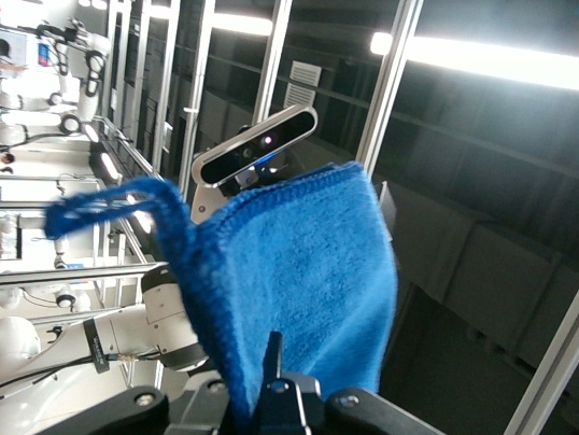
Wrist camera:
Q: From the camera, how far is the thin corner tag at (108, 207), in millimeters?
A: About 100 mm
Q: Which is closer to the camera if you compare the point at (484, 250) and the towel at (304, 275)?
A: The towel at (304, 275)
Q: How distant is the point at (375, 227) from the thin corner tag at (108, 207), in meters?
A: About 0.116 m
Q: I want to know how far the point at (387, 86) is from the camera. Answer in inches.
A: About 39.9 in
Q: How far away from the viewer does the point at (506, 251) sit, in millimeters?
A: About 2167 mm
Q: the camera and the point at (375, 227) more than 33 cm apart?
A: No
